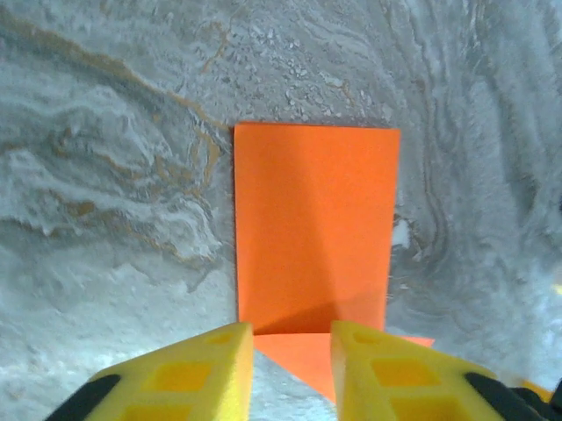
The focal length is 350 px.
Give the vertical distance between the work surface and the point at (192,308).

Its height is 0.0 cm.

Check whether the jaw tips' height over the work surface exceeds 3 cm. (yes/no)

yes

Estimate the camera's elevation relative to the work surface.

It's 13.0 cm up.

